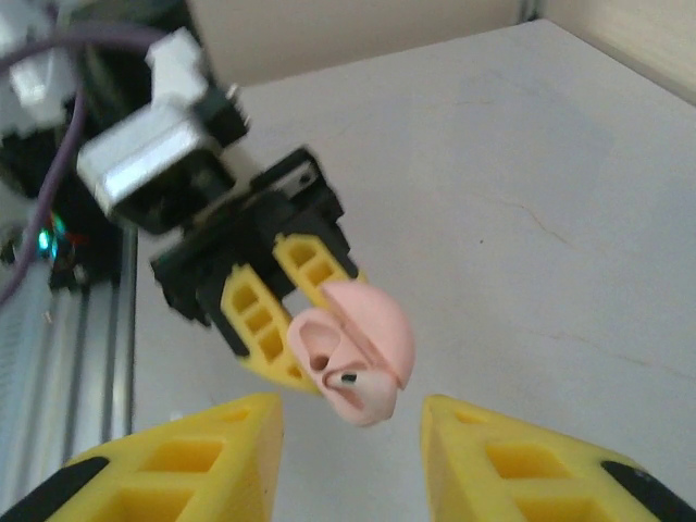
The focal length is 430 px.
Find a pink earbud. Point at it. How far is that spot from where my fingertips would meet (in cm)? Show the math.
Where the fingertips would meet: at (351, 414), depth ~ 9.4 cm
Pink earbud: at (353, 347), depth ~ 15.2 cm
Ahead = object depth - fingertip depth = 15.2 - 9.4 = 5.8 cm
Right of the fingertips ~ 0.2 cm
Down from the fingertips ~ -0.3 cm
Total distance = sqrt(ahead**2 + right**2 + down**2) = sqrt(5.8**2 + 0.2**2 + (-0.3)**2) = 5.8 cm
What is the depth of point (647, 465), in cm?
28.5
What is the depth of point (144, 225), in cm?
15.9
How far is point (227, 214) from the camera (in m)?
0.199
